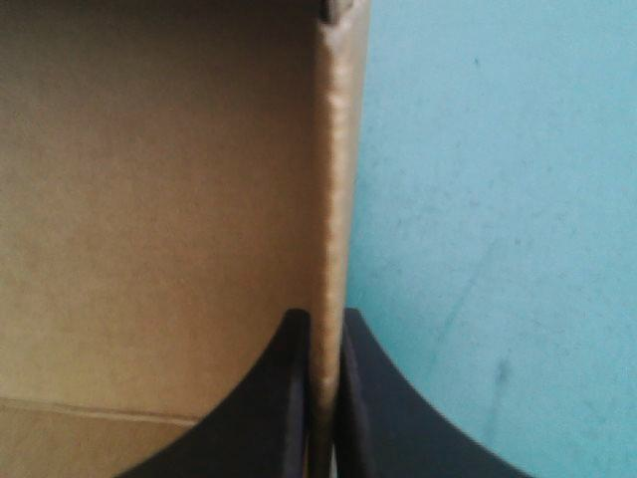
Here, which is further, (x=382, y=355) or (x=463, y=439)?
(x=382, y=355)

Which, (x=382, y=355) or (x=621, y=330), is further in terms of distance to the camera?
(x=621, y=330)

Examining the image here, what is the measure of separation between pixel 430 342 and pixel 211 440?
17.3cm

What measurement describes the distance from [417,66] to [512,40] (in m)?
0.047

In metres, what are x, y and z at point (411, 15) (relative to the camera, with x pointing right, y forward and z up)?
(0.046, 0.244, 0.099)

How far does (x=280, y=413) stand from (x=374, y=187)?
6.63 inches

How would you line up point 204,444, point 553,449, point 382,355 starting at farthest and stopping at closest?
point 553,449, point 382,355, point 204,444

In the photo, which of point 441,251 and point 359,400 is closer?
point 359,400

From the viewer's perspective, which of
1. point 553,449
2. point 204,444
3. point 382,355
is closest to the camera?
point 204,444

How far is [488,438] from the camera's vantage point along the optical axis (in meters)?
0.219

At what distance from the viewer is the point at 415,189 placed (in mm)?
234

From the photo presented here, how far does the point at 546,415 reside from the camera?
21.9 cm

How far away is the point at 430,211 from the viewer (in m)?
0.232

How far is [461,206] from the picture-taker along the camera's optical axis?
0.760ft

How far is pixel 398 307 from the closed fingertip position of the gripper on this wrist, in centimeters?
11.2

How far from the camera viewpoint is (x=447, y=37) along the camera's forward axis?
0.793ft

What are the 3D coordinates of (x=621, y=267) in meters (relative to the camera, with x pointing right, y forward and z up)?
(0.138, 0.226, -0.023)

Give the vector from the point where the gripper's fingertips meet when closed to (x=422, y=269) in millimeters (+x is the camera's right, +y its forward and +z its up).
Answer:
(48, 107, 7)

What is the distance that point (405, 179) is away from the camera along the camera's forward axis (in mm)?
234

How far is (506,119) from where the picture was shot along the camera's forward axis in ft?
0.774

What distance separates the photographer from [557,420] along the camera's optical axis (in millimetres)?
219

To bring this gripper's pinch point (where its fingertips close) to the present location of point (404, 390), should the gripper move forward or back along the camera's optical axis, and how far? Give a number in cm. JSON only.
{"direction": "back", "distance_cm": 3.9}

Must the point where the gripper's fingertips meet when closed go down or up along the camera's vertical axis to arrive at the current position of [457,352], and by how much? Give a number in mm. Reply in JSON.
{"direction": "down", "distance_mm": 30}

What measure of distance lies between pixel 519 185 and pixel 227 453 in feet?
0.669

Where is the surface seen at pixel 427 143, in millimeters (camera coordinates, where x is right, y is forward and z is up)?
(53, 236, 35)

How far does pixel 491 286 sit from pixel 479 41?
118 mm

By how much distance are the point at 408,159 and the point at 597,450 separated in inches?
6.02
